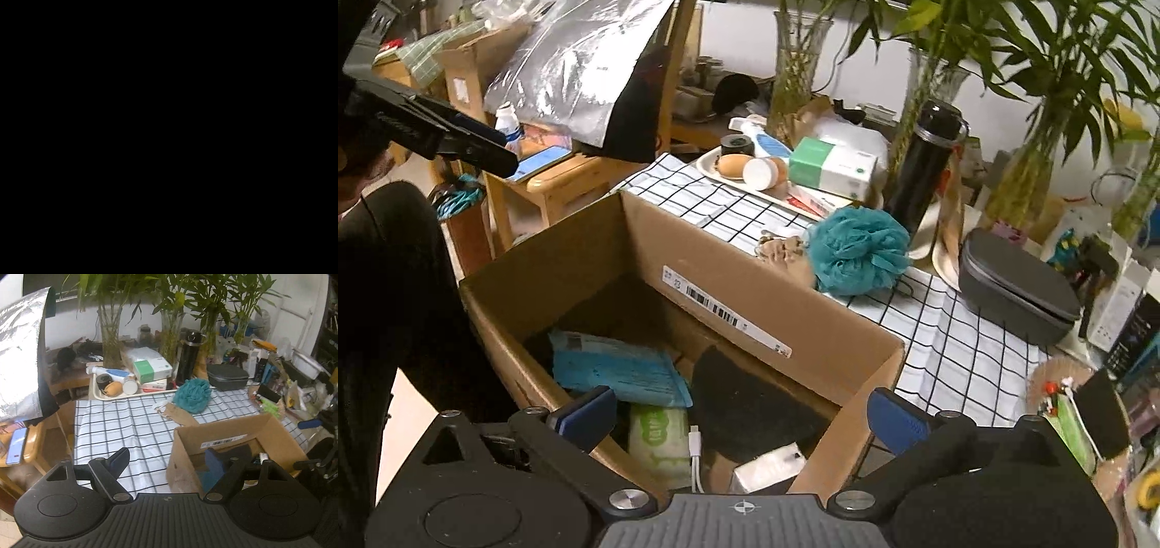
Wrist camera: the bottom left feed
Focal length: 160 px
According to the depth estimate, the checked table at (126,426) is 0.455m from the camera.
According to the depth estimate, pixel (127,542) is 0.036m from the camera.
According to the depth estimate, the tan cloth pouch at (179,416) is 0.497m from the camera.
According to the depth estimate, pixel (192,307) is 0.514m from the camera.
